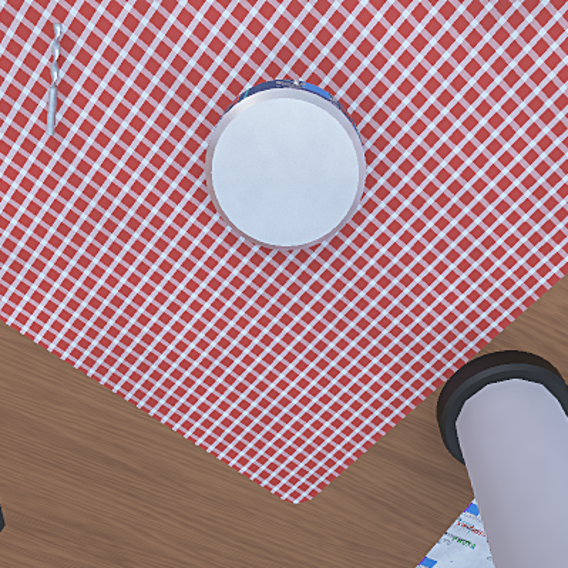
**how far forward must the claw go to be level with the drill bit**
about 30.2 centimeters

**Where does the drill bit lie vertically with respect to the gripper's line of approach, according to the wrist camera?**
up by 5.5 centimeters

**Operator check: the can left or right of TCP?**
left

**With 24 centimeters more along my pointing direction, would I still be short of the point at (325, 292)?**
yes

